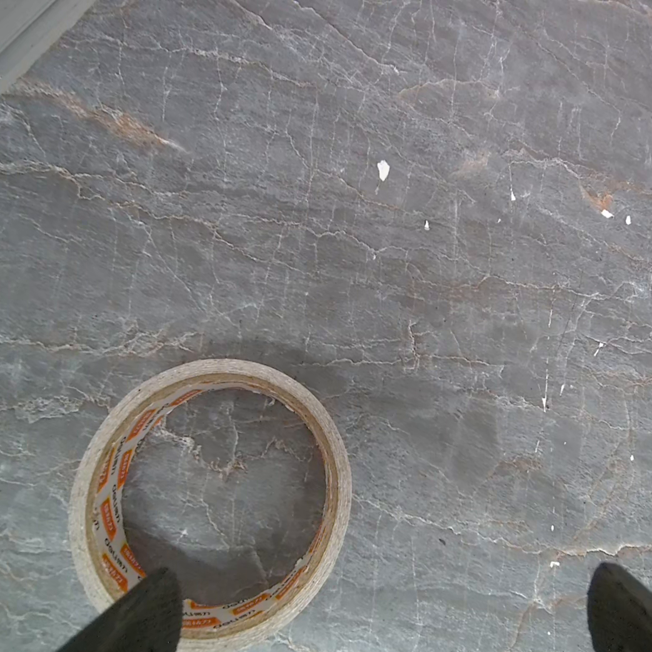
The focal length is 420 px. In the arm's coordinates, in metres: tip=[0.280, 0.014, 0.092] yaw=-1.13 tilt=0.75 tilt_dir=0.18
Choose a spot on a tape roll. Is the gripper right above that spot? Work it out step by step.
Tape roll: at (242, 624)
Where the gripper would land: (339, 548)
Gap right in the picture ≈ -0.034 m
Gap up in the picture ≈ -0.018 m
Picture right, in the arm's axes = (cos(yaw), sin(yaw)) = (cos(-1.13), sin(-1.13)) = (0.427, -0.904)
Picture up, in the arm's axes = (-sin(yaw), cos(yaw)) = (0.904, 0.427)
Move = gap right × picture right + gap up × picture up = -0.034 × (0.427, -0.904) + (-0.018) × (0.904, 0.427) = (-0.031, 0.023) m
Target = tip + move = (0.280, 0.014) + (-0.031, 0.023) = (0.249, 0.037) m
Distance to move = √((-0.031)² + 0.023²) = 0.039 m
Lined up (within 0.02 m)? 0.039 ≥ 0.02, so no
